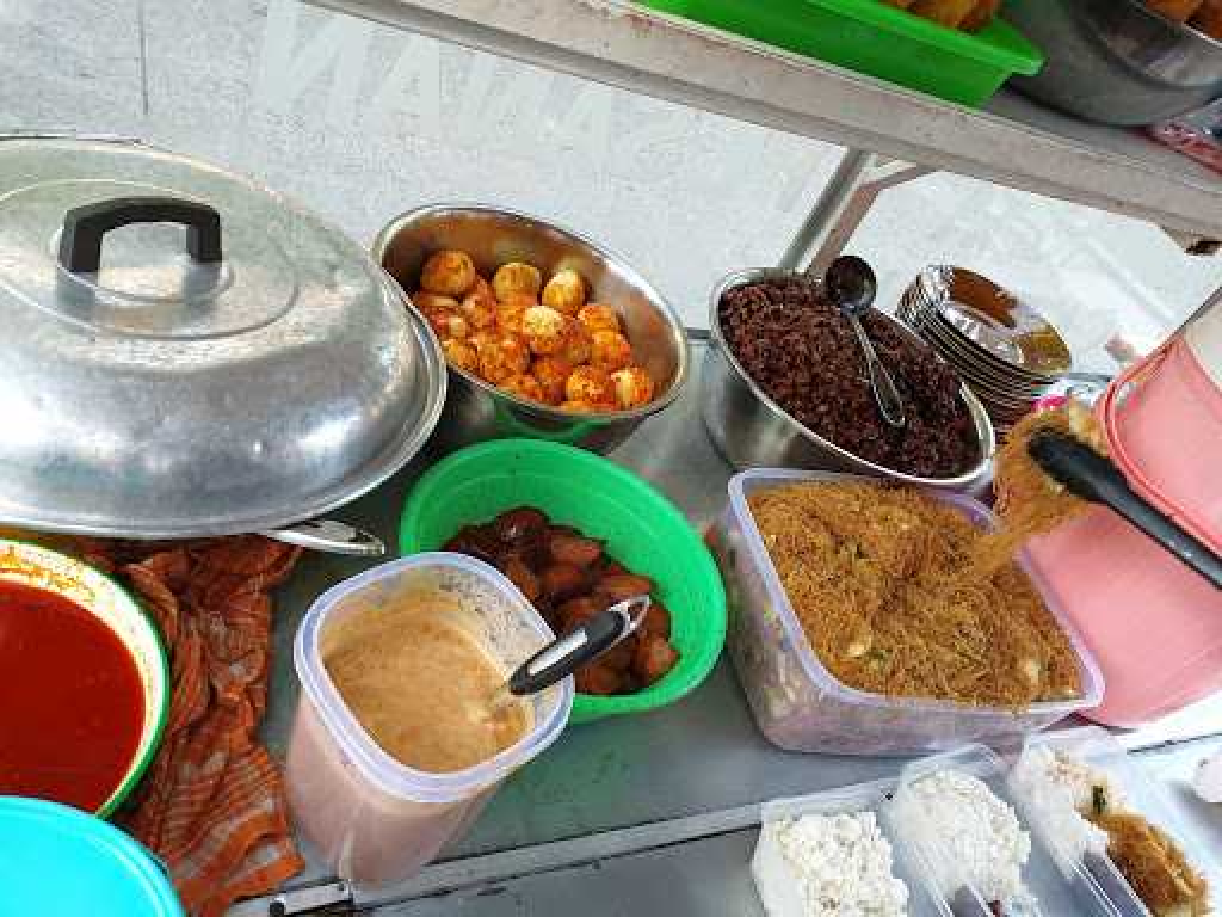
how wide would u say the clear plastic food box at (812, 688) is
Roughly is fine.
Somewhere near 0.22 m.
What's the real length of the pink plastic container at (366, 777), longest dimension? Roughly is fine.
That's around 0.18 m.
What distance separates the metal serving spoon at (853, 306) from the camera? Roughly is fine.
Its depth is about 1.07 m.
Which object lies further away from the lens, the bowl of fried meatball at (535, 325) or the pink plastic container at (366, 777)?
The bowl of fried meatball lies farther out.
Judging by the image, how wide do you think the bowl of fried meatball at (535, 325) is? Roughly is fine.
Maybe 0.25 m.
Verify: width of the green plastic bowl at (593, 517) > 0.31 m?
no
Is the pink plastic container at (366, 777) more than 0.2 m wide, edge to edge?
no
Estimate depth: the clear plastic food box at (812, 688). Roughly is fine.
Depth: 0.85 m.
